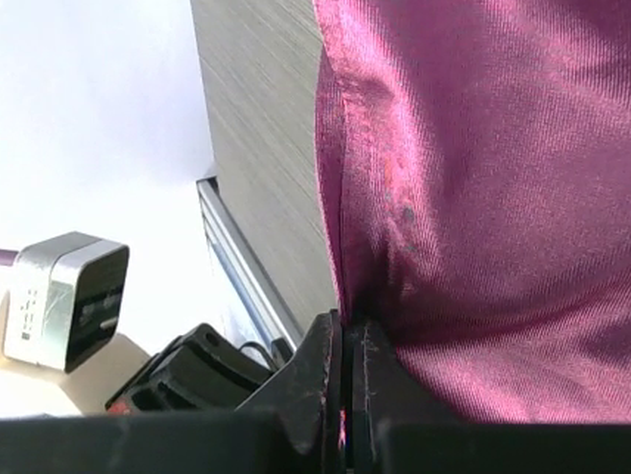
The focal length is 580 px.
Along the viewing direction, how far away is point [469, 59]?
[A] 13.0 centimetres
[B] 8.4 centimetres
[A] 13.0 centimetres

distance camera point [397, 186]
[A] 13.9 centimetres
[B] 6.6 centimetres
[A] 13.9 centimetres

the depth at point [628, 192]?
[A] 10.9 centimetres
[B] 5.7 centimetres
[A] 10.9 centimetres

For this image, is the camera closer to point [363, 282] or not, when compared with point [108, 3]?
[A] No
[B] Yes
[B] Yes

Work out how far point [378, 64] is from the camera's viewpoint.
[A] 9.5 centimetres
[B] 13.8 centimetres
[B] 13.8 centimetres

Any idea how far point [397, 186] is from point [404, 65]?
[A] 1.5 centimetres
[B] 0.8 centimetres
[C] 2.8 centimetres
[C] 2.8 centimetres

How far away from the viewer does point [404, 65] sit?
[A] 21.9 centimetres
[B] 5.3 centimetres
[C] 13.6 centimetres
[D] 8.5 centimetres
[C] 13.6 centimetres

